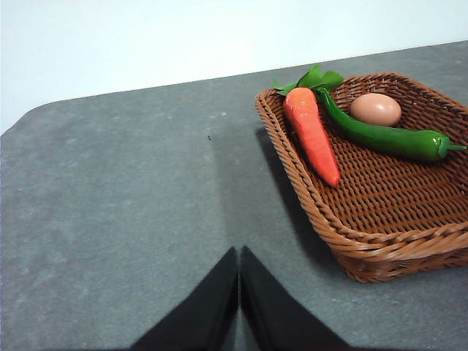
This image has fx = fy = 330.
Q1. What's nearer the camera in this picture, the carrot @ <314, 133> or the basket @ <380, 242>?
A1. The basket is nearer the lens.

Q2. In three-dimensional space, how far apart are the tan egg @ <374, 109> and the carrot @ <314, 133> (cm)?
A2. Around 9.5 centimetres, point to point.

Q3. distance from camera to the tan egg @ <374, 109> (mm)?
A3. Roughly 394 millimetres.

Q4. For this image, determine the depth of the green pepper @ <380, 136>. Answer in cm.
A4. I'd estimate 36.1 centimetres.

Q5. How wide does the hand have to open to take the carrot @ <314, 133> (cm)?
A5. 2.8 centimetres or so.

